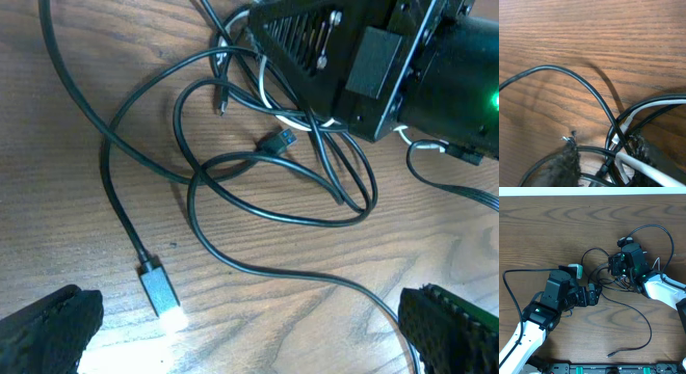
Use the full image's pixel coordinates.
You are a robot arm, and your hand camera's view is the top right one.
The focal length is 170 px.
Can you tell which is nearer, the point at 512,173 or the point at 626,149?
the point at 626,149

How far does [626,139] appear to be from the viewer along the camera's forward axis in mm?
138

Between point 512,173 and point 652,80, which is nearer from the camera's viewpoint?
point 652,80

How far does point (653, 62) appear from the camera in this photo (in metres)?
0.150

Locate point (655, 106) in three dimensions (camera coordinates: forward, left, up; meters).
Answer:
(0.138, -0.053, -0.011)

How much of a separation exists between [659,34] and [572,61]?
93mm

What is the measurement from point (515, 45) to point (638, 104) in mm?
188

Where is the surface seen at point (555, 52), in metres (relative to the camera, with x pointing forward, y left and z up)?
(0.202, 0.044, 0.049)

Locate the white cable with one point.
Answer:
[684,101]

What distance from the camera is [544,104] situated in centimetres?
18.7

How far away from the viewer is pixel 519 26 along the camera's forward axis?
0.802 feet

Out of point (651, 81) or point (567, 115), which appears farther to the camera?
point (567, 115)

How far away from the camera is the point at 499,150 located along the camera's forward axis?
0.195 metres

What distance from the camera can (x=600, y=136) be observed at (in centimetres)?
15.1

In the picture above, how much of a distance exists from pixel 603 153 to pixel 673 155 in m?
0.055

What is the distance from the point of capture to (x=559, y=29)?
20.9cm

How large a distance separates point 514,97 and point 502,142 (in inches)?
2.10

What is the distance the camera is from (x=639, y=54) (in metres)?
0.157
